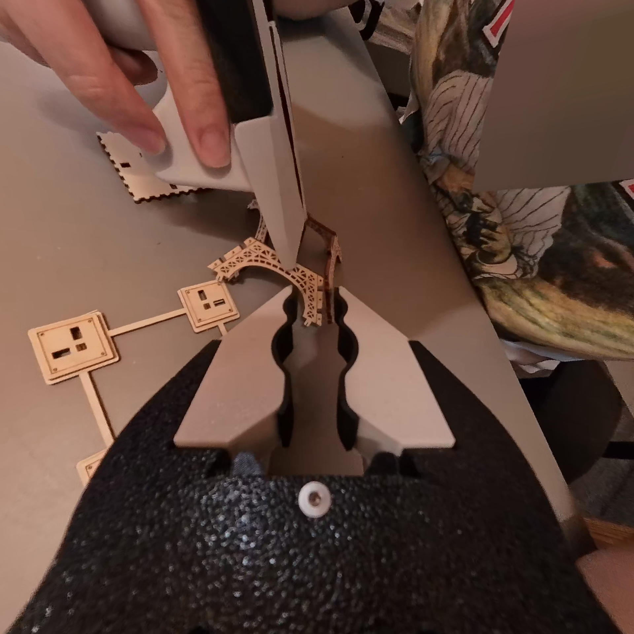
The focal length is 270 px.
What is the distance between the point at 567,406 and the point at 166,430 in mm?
421

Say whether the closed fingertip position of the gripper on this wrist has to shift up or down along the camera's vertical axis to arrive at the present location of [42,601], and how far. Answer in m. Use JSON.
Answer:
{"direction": "down", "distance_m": 0.059}

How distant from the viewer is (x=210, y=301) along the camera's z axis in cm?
14.3

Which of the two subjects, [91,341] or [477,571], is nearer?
[477,571]

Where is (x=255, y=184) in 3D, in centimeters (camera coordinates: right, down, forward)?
(-2.4, -5.1, 10.2)

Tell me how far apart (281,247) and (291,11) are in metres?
0.296

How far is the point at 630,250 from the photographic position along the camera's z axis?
163mm

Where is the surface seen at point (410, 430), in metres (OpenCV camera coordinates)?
(0.023, 0.028, 0.067)

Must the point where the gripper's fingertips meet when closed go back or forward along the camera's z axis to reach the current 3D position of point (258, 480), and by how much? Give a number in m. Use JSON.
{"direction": "back", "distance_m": 0.100}

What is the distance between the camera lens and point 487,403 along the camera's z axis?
213 mm

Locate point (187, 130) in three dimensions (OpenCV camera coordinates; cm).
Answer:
(-4.5, -6.5, 9.3)

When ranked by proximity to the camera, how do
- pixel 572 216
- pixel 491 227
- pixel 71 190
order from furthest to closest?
pixel 491 227 > pixel 572 216 > pixel 71 190

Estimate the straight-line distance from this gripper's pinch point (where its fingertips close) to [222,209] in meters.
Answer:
0.083

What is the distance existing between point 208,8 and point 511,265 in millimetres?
261

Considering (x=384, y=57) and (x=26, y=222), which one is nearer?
(x=26, y=222)

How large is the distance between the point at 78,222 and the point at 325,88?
9.86 inches

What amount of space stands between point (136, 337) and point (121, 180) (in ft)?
0.302

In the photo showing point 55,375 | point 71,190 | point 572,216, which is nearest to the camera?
point 55,375

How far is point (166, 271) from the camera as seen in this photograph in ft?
0.473

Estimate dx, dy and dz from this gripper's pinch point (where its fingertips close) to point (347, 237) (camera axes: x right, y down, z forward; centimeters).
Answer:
(2.4, -4.8, 5.6)

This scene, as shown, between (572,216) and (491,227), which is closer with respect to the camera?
(572,216)

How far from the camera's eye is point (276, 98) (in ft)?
0.296

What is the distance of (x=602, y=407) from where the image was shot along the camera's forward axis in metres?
0.340

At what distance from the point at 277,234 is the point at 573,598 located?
126 mm

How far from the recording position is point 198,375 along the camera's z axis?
0.267 feet

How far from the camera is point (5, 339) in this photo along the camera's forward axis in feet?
0.359

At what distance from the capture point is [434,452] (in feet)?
0.204
